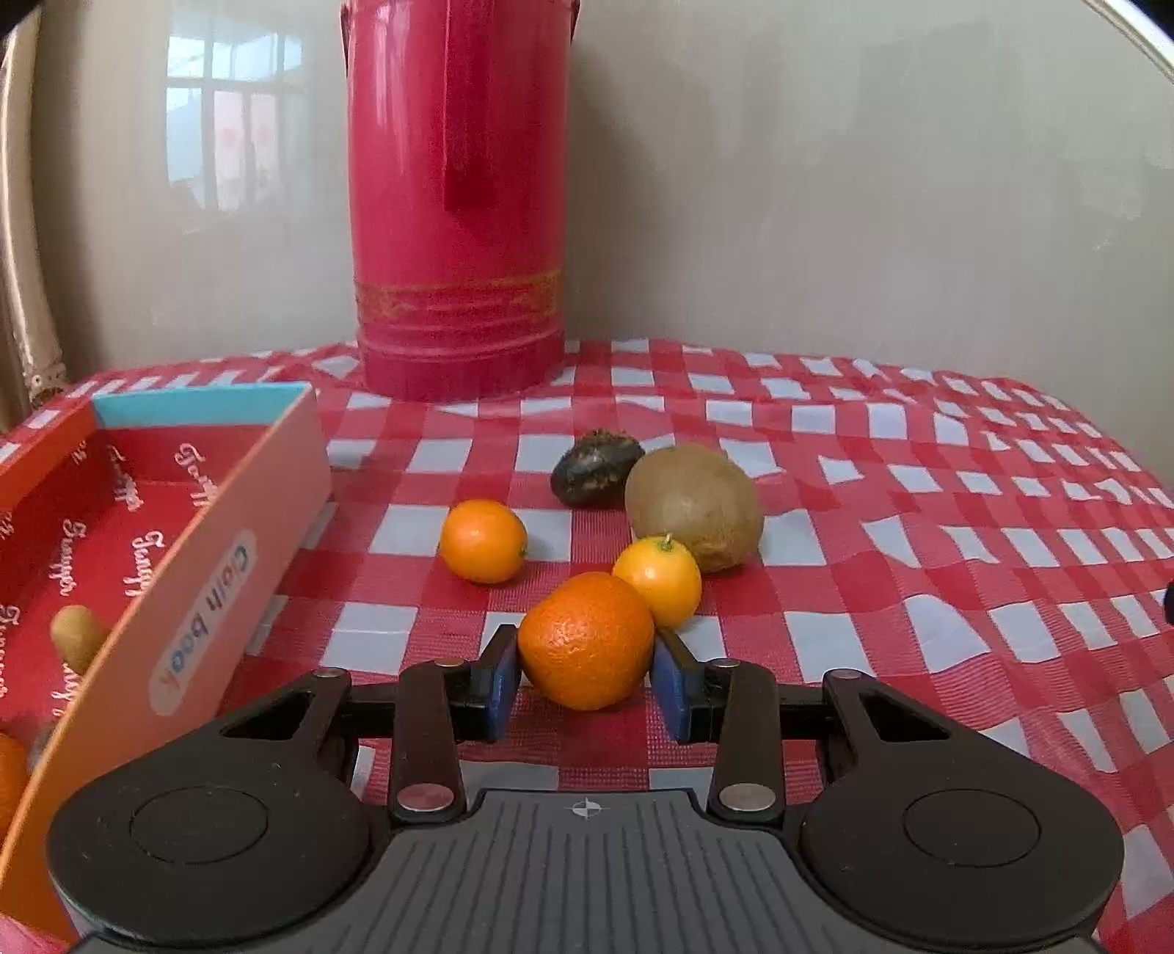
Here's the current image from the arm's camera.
Could you tell me whether the orange at column 585, row 643 would fit into a gap 0.6 inches wide? No.
which of the orange at column 585, row 643 and the kiwi at column 687, row 492 does the camera see from farther away The kiwi.
Not the pixel distance, the real one: how far is the dark fruit at column 593, row 472 from the orange at column 585, row 643? Around 4.5 inches.
